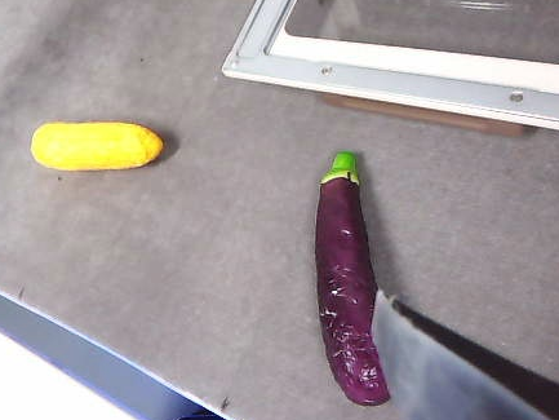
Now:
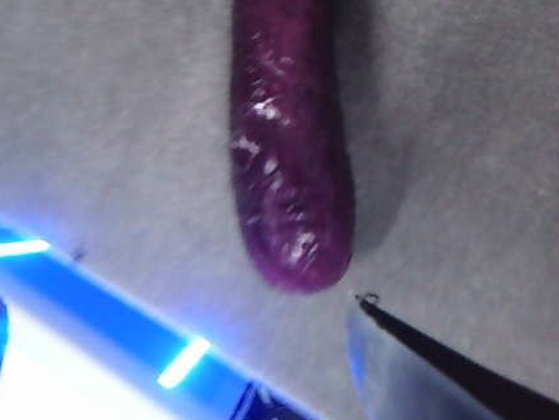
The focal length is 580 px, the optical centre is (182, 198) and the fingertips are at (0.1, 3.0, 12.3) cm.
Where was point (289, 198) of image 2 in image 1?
[356, 338]
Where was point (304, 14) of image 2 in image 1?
[353, 249]
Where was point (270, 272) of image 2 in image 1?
[350, 387]
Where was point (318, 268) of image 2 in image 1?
[378, 382]
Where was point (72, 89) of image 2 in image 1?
[221, 301]
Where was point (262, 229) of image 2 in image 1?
[343, 358]
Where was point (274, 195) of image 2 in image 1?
[347, 338]
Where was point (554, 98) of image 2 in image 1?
[499, 292]
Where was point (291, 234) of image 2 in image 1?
[360, 360]
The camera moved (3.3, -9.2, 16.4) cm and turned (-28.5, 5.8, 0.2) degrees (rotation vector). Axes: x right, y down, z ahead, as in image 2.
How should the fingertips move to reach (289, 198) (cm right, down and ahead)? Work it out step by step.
Same point in image 1: (356, 338)
Lens distortion: small
Corrected for the turn = (356, 338) rotated by (28.5, -5.8, -0.2) degrees = (293, 43)
Shift in y = 43 − 198 = -155 px
Pixels from centre = 43 − 198 = -155 px
Depth = (focal length × move down − pixels from centre × move ahead) / shift = (580 × (-9.2) − (-155) × 16.4) / (-155) = (-5336 − (-2542)) / (-155) = -2794 / (-155) = 18.0 cm
Right of the camera = (x − centre x) × depth / focal length = (289 − 182) × 18.0 / 580 = 3.3 cm
Down from the camera = (y − centre y) × depth / focal length = (198 − 198) × 18.0 / 580 = 0.0 cm
Offset = (right, down, depth) − fingertips = (3.3, 0.0, 18.0) − (0.1, 3.0, 12.3) = (3.2, -3.0, 5.7) cm
Would closing now pinch that exact spot? no
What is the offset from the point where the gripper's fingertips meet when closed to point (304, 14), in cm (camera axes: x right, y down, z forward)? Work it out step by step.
Same point in image 1: (353, 249)
Lens distortion: small
Corrected for the turn = (353, 249) rotated by (28.5, -5.8, -0.2) degrees = (301, -52)
Shift in y = -52 − 14 = -66 px
Pixels from centre = -52 − 198 = -250 px
Depth = (focal length × move down − pixels from centre × move ahead) / shift = (580 × (-9.2) − (-250) × 16.4) / (-66) = (-5336 − (-4100)) / (-66) = -1236 / (-66) = 18.7 cm
Right of the camera = (x − centre x) × depth / focal length = (304 − 182) × 18.7 / 580 = 3.9 cm
Down from the camera = (y − centre y) × depth / focal length = (14 − 198) × 18.7 / 580 = -5.9 cm
Offset = (right, down, depth) − fingertips = (3.9, -5.9, 18.7) − (0.1, 3.0, 12.3) = (3.8, -8.9, 6.4) cm
Would closing now pinch that exact spot? no
